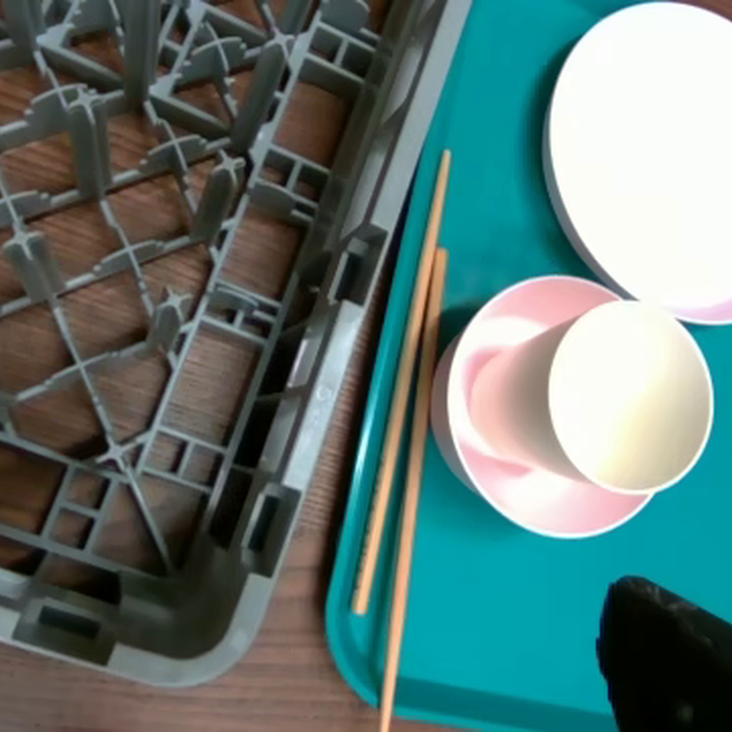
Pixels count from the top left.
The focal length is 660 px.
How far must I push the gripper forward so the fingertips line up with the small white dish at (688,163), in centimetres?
~33 centimetres.
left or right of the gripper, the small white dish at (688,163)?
Right.
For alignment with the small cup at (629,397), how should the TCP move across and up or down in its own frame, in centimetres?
14 centimetres to the right; 6 centimetres down.
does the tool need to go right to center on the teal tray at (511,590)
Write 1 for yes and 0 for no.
1
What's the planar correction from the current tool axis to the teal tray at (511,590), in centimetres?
11 centimetres to the right; 18 centimetres down.
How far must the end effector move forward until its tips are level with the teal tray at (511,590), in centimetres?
~18 centimetres.
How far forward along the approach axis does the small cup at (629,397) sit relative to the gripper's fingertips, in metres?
~0.16 metres.
